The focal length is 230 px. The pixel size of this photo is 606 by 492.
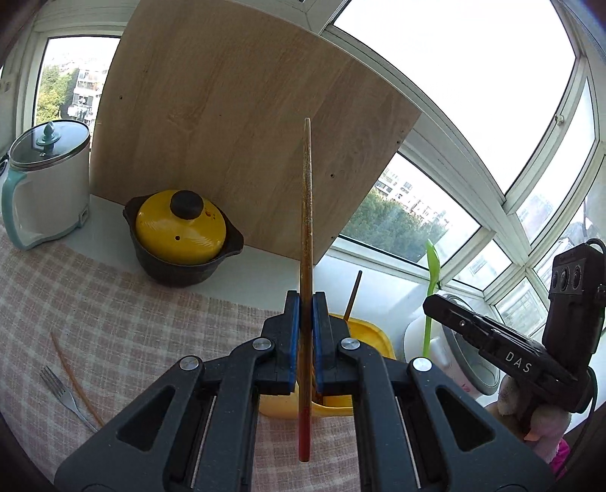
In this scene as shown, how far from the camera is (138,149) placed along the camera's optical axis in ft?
1.016

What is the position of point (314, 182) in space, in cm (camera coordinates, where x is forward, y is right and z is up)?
(42.0, 2.1, 10.5)

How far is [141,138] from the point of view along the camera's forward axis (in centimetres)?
30.0

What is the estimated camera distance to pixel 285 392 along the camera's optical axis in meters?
0.066

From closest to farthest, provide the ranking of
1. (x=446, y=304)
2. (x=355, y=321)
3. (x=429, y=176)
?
(x=446, y=304)
(x=355, y=321)
(x=429, y=176)

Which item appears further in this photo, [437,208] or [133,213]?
[437,208]

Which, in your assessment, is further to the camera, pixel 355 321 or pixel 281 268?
pixel 281 268

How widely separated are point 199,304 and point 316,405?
0.783 ft

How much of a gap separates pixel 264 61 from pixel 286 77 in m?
0.043

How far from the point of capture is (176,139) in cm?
32.0

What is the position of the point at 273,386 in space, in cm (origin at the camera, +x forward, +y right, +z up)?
(6.6, -1.0, -4.8)

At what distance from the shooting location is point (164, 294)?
30.0 cm

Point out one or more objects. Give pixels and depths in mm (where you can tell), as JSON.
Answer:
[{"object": "fork", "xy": [63, 394]}, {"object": "long wooden chopstick", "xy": [306, 212], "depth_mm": 142}, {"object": "yellow utensil tub", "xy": [366, 335]}, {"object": "yellow-lidded black pot", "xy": [182, 235], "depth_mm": 283}, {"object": "leaning wooden board", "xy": [235, 125], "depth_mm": 330}, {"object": "spoon", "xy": [432, 265], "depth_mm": 174}]

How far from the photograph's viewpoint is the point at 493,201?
21.96 inches

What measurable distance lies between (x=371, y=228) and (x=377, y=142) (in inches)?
12.44

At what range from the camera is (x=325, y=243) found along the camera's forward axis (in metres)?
0.518

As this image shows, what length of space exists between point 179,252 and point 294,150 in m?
0.245

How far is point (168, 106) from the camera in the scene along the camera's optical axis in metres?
0.282
